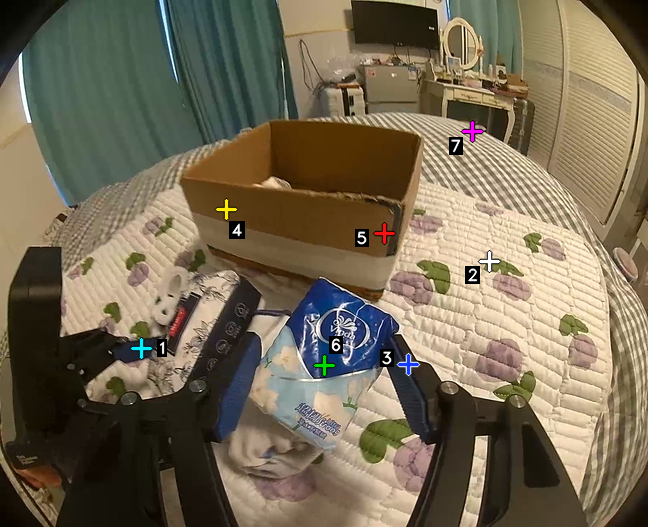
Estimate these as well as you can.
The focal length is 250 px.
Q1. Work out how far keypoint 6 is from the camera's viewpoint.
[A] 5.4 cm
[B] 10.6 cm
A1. [B] 10.6 cm

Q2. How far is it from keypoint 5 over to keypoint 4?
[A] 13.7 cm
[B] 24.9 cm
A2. [A] 13.7 cm

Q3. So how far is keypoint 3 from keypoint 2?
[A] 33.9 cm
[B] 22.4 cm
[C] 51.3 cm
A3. [B] 22.4 cm

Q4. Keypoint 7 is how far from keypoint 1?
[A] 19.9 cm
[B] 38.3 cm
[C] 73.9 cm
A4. [C] 73.9 cm

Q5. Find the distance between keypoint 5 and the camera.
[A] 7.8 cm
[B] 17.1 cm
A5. [B] 17.1 cm

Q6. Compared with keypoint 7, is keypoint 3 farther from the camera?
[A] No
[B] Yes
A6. [A] No

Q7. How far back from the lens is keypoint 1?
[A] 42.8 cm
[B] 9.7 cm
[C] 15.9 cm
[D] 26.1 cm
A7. [C] 15.9 cm

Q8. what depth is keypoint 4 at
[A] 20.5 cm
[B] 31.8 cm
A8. [A] 20.5 cm

